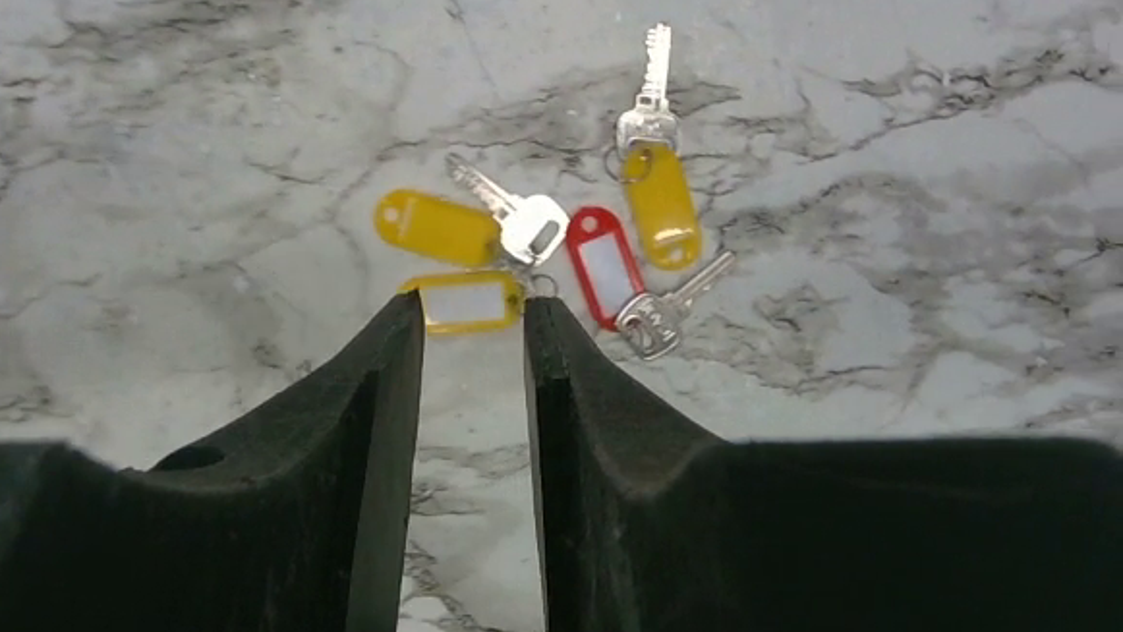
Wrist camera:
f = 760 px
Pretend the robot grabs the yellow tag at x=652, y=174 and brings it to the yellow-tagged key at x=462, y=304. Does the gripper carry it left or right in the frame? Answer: Left.
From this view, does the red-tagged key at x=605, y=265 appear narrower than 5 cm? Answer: Yes.
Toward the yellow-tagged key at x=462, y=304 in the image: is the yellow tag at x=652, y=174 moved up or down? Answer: Down.
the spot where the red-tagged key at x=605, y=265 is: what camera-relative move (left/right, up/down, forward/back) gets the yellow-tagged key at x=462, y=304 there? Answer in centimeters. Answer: 5.4 cm to the right; 1.5 cm up; 0.0 cm back.
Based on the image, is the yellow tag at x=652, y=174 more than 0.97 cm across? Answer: Yes.
